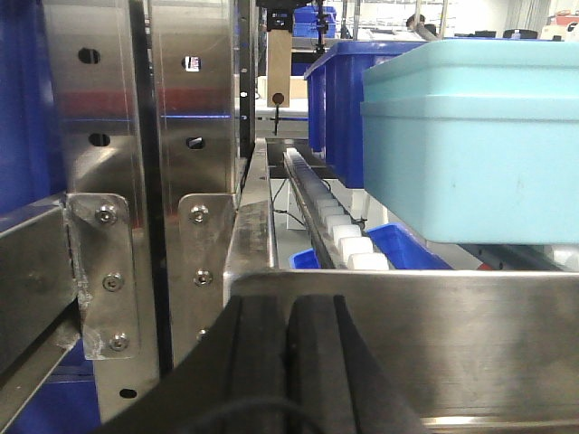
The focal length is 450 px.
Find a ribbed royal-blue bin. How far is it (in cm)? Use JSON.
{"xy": [335, 77], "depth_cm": 56.7}
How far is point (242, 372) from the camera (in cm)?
7.9
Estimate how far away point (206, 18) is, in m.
0.265
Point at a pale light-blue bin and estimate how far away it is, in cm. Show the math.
Location: (471, 154)
Endpoints: (469, 41), (469, 242)
Apparent size = 242 - 41 = 201 px
Real size ≈ 13.3 cm
Depth = focal length × real size / apparent size = 450 × 13.3 / 201 = 29.8 cm
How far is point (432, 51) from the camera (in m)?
0.292
